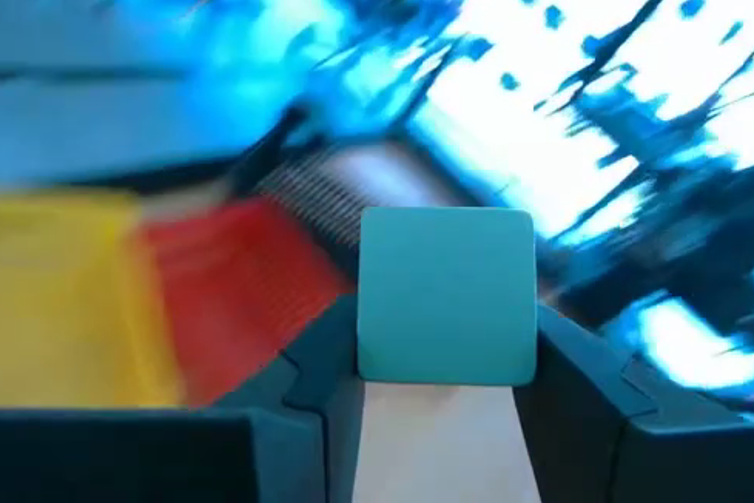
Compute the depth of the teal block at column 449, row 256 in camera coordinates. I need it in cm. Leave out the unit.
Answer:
9
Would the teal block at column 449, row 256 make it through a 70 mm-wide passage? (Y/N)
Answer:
Y
